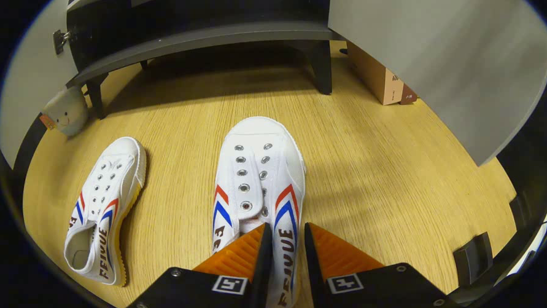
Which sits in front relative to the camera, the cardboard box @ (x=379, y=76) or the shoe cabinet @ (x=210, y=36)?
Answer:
the shoe cabinet
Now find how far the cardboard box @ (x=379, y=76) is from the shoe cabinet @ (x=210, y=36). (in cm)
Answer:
around 24.3 cm
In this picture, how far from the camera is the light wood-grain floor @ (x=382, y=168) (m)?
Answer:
around 0.190 m
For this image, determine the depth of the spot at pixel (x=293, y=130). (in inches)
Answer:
around 9.2 in
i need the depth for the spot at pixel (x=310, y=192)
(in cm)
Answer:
around 18.2 cm
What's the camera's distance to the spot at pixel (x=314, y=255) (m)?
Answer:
around 0.100 m
